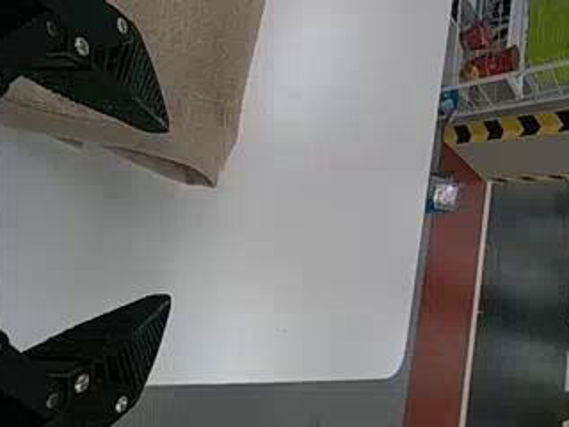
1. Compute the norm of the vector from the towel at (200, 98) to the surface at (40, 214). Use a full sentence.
The straight-line distance between the towel at (200, 98) and the surface at (40, 214) is 0.13 metres.
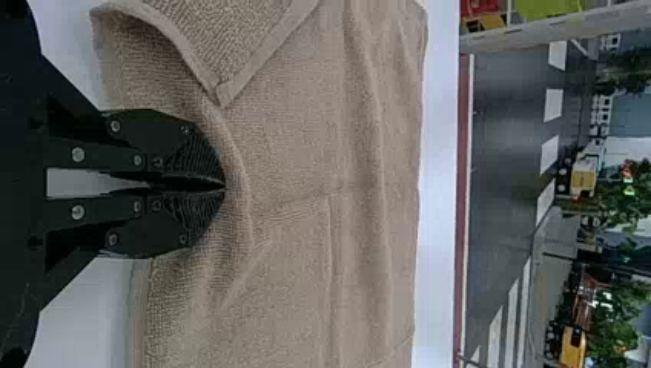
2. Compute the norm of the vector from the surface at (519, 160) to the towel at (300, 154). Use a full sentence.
The straight-line distance between the surface at (519, 160) and the towel at (300, 154) is 4.31 metres.
